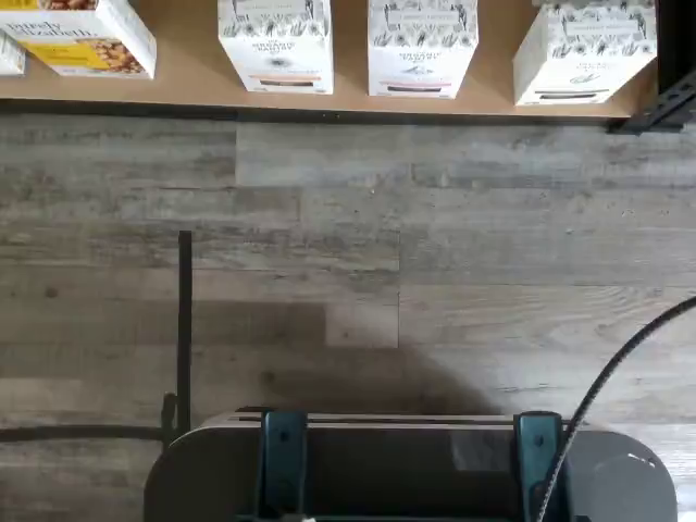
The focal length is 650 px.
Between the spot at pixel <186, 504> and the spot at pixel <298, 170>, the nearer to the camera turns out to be the spot at pixel <186, 504>.
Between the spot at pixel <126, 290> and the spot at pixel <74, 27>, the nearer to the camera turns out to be the spot at pixel <74, 27>.
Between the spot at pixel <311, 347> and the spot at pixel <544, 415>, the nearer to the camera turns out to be the spot at pixel <544, 415>.
